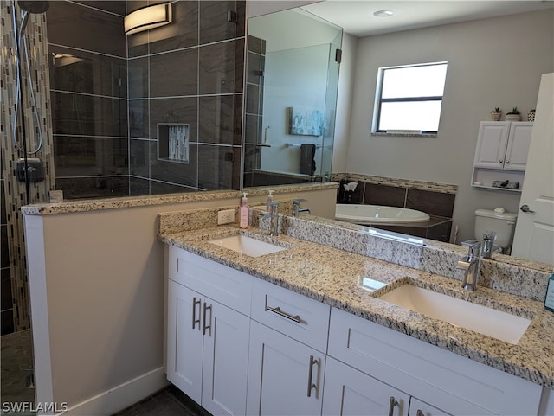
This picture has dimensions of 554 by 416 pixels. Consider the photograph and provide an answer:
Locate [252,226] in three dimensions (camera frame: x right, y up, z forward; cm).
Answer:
(-14, -10, 208)

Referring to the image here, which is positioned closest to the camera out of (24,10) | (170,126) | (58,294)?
(58,294)

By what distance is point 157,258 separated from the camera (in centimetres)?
185

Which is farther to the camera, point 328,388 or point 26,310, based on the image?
point 26,310

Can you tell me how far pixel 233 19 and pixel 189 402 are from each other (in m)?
2.10

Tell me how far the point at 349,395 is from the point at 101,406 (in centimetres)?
126

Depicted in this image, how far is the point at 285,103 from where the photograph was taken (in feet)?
6.68

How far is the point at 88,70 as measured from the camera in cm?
265

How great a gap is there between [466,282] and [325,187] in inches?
30.1

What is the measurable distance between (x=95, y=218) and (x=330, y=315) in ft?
3.55

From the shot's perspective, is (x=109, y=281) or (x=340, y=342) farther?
(x=109, y=281)

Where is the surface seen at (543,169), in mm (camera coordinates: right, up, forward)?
(824, 121, 1139)

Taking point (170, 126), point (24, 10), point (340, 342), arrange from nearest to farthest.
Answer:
point (340, 342) → point (24, 10) → point (170, 126)

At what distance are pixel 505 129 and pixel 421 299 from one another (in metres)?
0.64

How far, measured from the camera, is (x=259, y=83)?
6.93 ft

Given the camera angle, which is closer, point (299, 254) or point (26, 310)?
point (299, 254)

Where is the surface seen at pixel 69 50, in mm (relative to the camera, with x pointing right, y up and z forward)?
(-1429, 1086, 2533)

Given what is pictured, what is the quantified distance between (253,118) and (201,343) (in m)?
1.25

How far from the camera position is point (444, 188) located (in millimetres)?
1325

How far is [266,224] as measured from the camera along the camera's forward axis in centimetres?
201

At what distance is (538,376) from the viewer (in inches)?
31.9

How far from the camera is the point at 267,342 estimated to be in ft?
4.58

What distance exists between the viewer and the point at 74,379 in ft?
5.40
